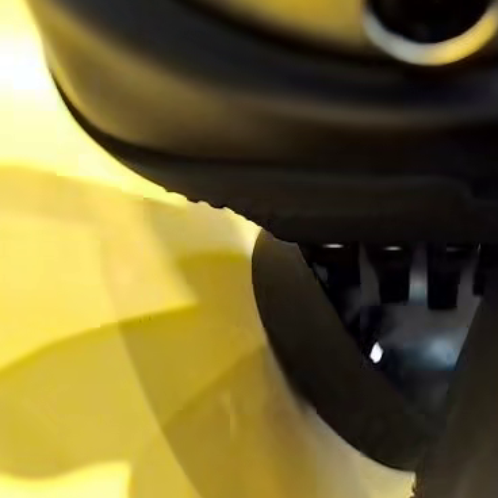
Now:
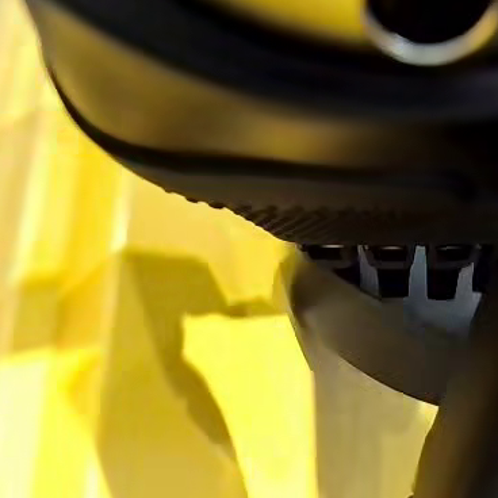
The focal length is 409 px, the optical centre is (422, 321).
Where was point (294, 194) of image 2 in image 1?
on the gripper
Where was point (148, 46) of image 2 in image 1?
on the gripper
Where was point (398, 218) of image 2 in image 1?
on the gripper
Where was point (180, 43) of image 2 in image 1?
on the gripper
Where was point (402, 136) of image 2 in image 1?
on the gripper
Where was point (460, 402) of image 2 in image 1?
on the gripper
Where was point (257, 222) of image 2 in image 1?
on the gripper
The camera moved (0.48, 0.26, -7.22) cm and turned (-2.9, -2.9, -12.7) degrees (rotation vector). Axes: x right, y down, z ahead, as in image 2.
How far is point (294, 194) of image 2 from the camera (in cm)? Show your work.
In image 1: it moves with the camera, so can't triangulate
Depth by eye ≈ 6.0 cm
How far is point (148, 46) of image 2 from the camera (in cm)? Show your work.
In image 1: it moves with the camera, so can't triangulate
Depth by eye ≈ 4.7 cm
